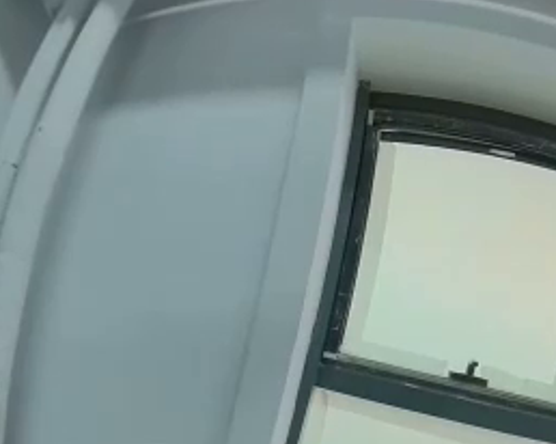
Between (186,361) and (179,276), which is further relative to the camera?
(179,276)

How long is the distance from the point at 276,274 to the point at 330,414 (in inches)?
19.98

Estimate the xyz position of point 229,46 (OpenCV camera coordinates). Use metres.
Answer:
(-0.127, -0.520, 0.960)

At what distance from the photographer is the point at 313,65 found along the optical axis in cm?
83.9

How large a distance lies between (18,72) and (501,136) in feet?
5.401

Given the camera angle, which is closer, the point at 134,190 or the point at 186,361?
the point at 186,361

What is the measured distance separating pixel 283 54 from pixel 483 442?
3.943 ft

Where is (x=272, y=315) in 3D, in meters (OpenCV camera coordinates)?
(-0.009, 0.185, 0.635)

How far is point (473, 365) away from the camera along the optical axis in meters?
0.814

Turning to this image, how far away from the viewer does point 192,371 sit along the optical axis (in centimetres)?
63.9

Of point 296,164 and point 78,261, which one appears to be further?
point 78,261

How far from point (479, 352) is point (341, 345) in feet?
1.363

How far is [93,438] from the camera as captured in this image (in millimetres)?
628

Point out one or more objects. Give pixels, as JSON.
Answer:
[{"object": "window", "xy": [485, 309]}]

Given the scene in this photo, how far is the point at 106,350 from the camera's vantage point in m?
0.709

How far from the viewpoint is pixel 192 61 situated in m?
0.976

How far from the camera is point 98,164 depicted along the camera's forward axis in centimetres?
93.2

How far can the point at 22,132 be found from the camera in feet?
2.430
